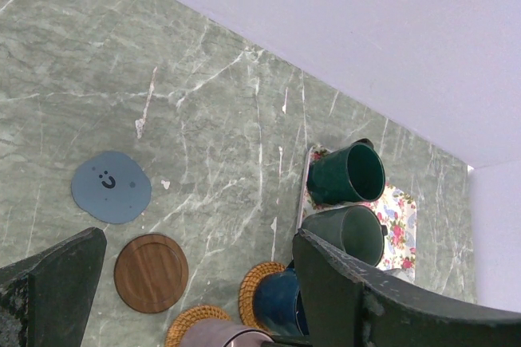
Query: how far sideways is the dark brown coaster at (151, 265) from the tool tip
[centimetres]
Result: left 6.4 centimeters
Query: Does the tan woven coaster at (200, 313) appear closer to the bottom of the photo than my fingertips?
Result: yes
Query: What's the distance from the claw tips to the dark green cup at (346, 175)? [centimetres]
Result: 38.4 centimeters
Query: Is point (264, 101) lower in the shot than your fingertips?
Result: no
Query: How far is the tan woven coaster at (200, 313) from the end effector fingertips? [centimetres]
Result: 29.9 centimeters
